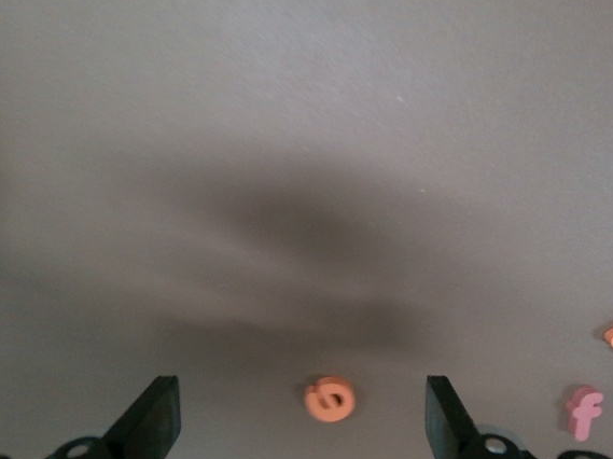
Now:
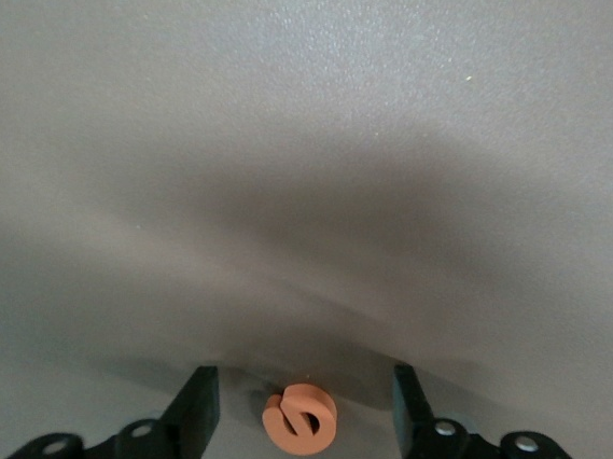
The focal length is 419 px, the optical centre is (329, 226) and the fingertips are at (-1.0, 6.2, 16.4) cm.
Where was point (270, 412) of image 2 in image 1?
[310, 395]
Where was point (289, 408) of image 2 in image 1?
[322, 392]
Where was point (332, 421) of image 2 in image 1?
[351, 398]
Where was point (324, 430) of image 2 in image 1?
[346, 404]
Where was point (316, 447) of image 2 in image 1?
[341, 415]
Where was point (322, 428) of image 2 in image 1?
[344, 403]
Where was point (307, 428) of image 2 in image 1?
[334, 404]
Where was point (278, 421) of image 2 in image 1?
[315, 401]
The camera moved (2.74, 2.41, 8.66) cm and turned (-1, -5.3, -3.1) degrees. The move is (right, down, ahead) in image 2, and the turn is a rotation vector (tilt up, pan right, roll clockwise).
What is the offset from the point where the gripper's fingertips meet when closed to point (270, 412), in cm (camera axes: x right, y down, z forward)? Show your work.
Match in image 1: (310, 395)
Lens distortion: small
Corrected for the turn = (310, 395) rotated by (1, 5.3, 3.1) degrees = (340, 386)
Parallax in x = 340 - 270 = 70 px
Pixels from centre = 340 - 329 = 11 px
Depth = (focal length · move right - pixels from centre · move ahead) / parallax = (419 · 2.74 - 11 · 8.66) / 70 = (1148.06 - 95.26) / 70 = 1052.8 / 70 = 15.0 cm
Right of the camera = (x - centre x) · depth / focal length = (270 - 329) · 15.0 / 419 = -2.1 cm
Down from the camera = (y - centre y) · depth / focal length = (412 - 226) · 15.0 / 419 = 6.7 cm
From the fingertips = (right, down, depth) - fingertips = (-2.1, 6.7, 15.0) - (-1.0, 6.2, 16.4) = (-1.1, 0.5, -1.4) cm
Would closing now pinch that exact spot? yes
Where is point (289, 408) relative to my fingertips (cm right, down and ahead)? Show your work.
Match in image 1: (322, 392)
Lens distortion: small
Corrected for the turn = (322, 392) rotated by (1, 5.3, 3.1) degrees = (352, 384)
Parallax in x = 352 - 289 = 63 px
Pixels from centre = 352 - 329 = 23 px
Depth = (focal length · move right - pixels from centre · move ahead) / parallax = (419 · 2.74 - 23 · 8.66) / 63 = (1148.06 - 199.18) / 63 = 948.88 / 63 = 15.1 cm
Right of the camera = (x - centre x) · depth / focal length = (289 - 329) · 15.1 / 419 = -1.4 cm
Down from the camera = (y - centre y) · depth / focal length = (408 - 226) · 15.1 / 419 = 6.6 cm
From the fingertips = (right, down, depth) - fingertips = (-1.4, 6.6, 15.1) - (-1.0, 6.2, 16.4) = (-0.4, 0.4, -1.3) cm
Would closing now pinch that exact spot? yes
